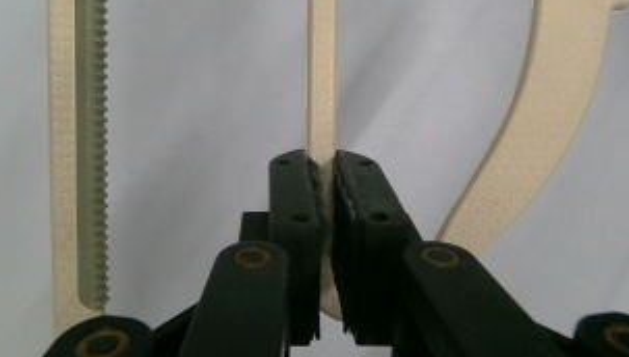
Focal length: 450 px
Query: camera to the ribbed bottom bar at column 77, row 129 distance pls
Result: ~9.7 cm
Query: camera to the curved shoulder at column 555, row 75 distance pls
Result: ~9.3 cm
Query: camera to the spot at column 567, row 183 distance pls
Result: ~20.8 cm
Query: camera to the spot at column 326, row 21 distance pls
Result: ~10.2 cm
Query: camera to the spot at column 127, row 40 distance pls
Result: ~16.6 cm
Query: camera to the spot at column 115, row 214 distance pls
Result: ~15.9 cm
